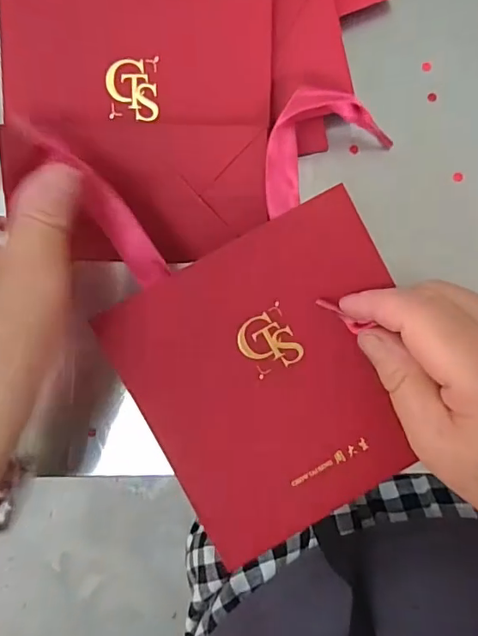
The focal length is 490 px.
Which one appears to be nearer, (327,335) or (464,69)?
(327,335)

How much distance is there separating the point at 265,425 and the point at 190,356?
52 millimetres

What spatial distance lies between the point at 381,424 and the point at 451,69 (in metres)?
0.24

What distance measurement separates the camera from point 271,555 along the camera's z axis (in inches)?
15.06

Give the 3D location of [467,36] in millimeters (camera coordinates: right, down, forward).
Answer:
(147, -182, 296)

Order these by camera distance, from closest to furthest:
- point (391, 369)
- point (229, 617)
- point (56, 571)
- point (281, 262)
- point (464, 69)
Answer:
point (391, 369) → point (281, 262) → point (464, 69) → point (229, 617) → point (56, 571)

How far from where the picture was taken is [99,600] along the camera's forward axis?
1138mm

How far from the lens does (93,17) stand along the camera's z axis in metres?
0.25

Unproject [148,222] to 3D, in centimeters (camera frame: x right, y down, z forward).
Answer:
(-4.6, -4.9, 24.7)

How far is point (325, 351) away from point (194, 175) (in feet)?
0.37

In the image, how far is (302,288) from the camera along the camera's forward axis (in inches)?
9.54

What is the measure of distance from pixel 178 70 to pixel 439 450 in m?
0.22

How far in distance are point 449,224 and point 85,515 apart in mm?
1045

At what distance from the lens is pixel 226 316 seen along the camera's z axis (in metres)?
0.24

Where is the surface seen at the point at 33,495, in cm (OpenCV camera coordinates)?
(-42.3, 36.4, 105.7)

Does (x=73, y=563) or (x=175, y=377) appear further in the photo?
(x=73, y=563)

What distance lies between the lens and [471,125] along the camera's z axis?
323 millimetres

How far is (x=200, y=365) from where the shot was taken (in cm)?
23.9

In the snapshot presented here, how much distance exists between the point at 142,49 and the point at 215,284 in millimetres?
128

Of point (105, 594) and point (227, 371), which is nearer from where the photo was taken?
point (227, 371)

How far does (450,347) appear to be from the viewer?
7.32 inches

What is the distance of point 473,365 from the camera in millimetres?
182

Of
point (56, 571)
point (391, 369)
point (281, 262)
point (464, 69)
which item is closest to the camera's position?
point (391, 369)
